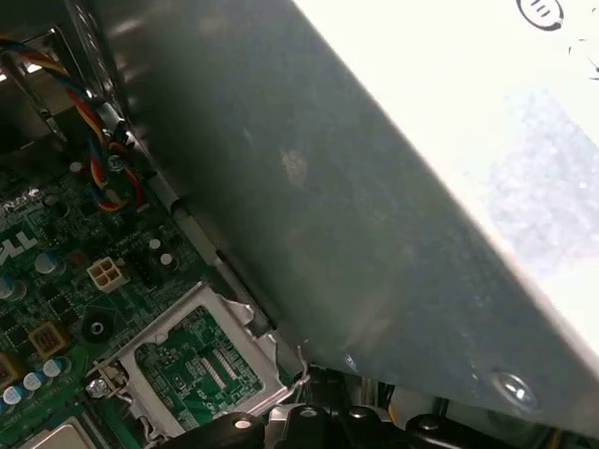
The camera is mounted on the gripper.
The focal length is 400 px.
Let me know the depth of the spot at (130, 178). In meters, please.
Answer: 0.170 meters.
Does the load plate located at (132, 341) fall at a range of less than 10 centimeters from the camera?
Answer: No.
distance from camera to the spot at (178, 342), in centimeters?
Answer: 15.9 centimeters.
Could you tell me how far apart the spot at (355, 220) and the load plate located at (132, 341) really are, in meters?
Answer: 0.126 meters.
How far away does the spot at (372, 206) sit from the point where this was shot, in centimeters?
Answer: 5.2 centimeters.
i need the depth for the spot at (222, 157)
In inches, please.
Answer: 3.7 inches.
